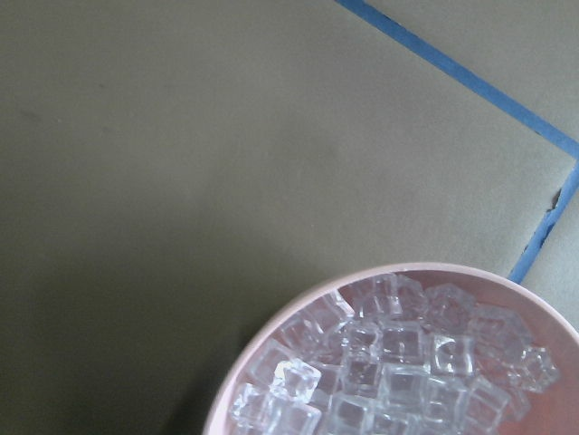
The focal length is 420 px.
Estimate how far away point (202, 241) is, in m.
0.281
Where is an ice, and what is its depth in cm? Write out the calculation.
Location: (450, 305)
Edge pixels: (450, 284), (450, 333)
Size in pixels = 333 − 284 = 49 px
Actual size ≈ 2.7 cm
Depth = focal length × actual size ÷ size in pixels = 420 × 2.7 ÷ 49 = 23.1 cm
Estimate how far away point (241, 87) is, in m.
0.278
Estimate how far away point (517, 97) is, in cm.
29.2
